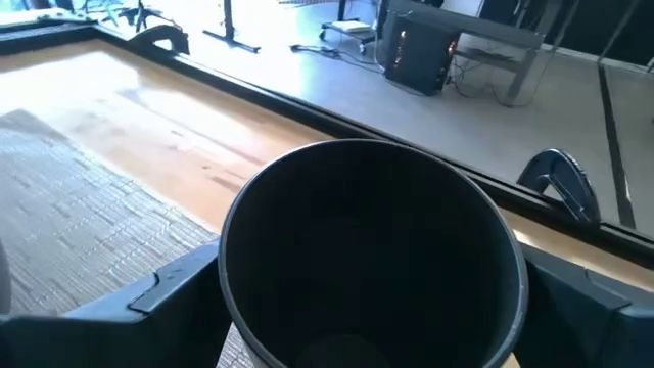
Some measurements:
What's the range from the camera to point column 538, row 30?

238.5 centimetres.

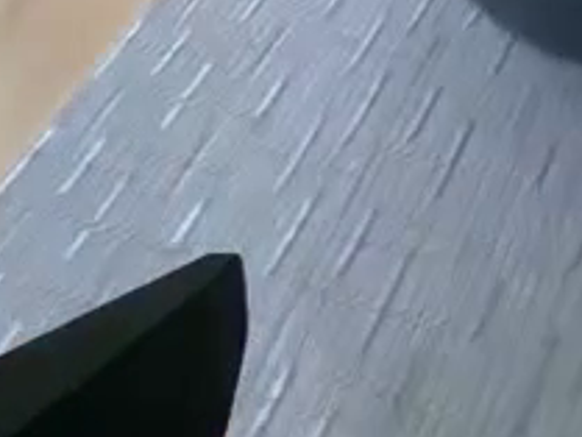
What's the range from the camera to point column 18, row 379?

8.1 centimetres.

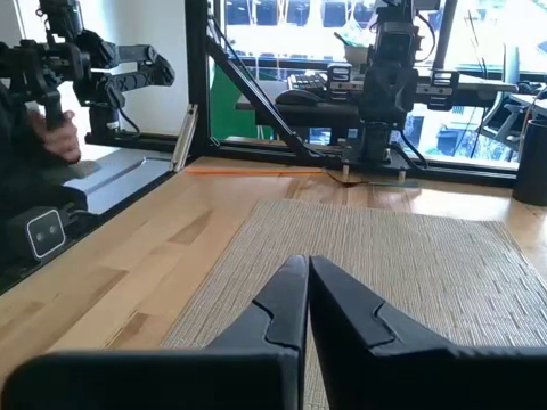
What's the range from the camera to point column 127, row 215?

52.3 centimetres.

